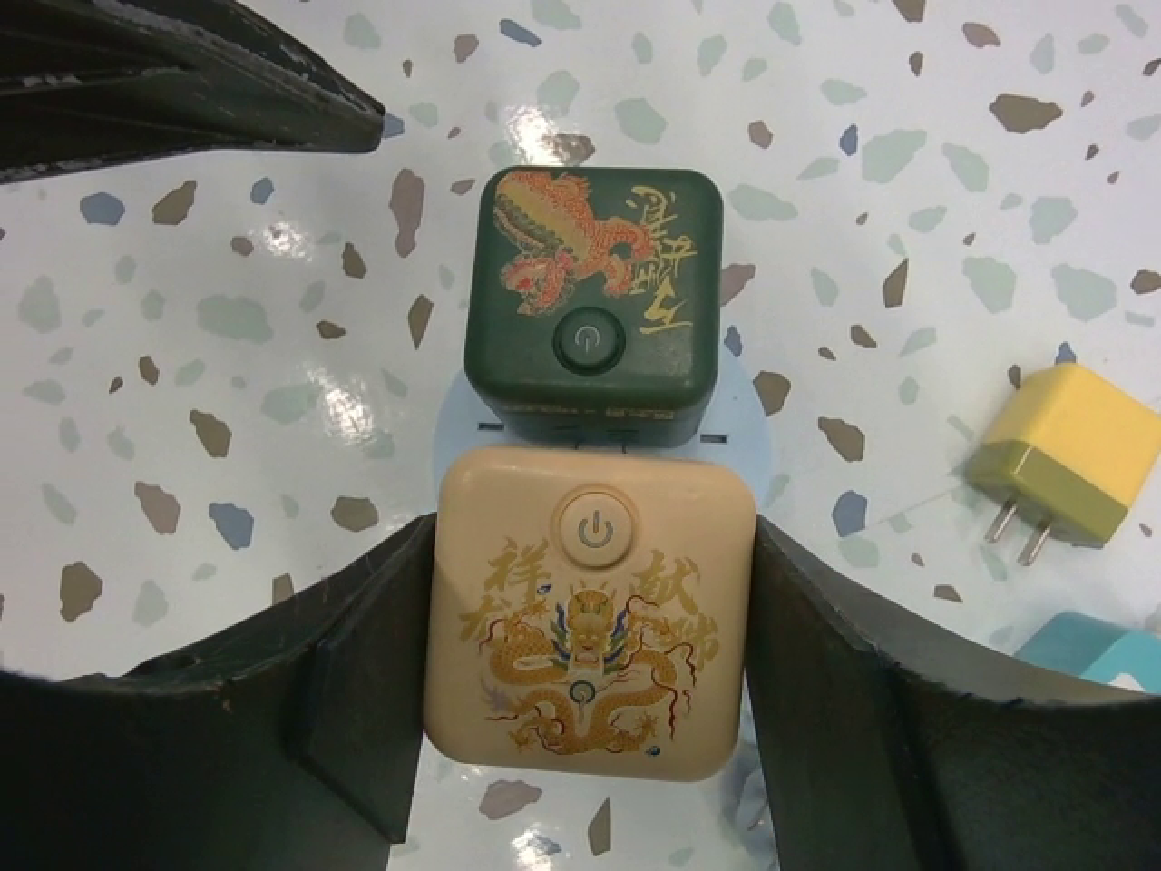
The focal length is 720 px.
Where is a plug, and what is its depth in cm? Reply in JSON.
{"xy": [1065, 458], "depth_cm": 21.7}
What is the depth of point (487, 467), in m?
0.128
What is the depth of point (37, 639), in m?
0.238
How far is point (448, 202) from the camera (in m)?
0.249
